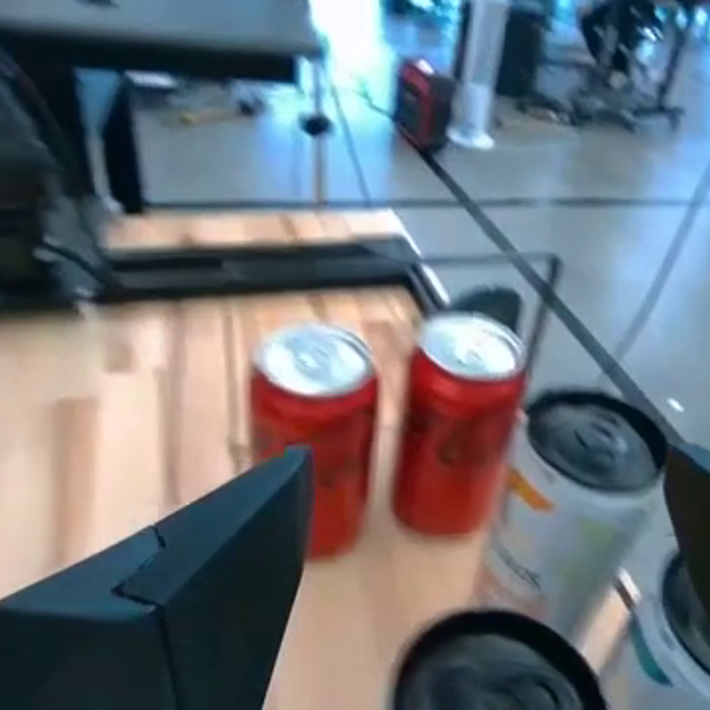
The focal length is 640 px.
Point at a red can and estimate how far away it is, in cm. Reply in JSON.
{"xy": [312, 385], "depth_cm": 28.7}
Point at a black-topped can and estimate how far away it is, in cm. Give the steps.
Pixel: (488, 661)
Edges: (401, 659), (584, 659)
Size in the image = 584 - 401 = 183 px
Real size ~ 4.8 cm
Depth = focal length * real size / size in the image = 640 * 4.8 / 183 = 16.8 cm
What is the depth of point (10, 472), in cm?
42.9
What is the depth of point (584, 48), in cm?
481.1
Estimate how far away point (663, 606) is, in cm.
18.5
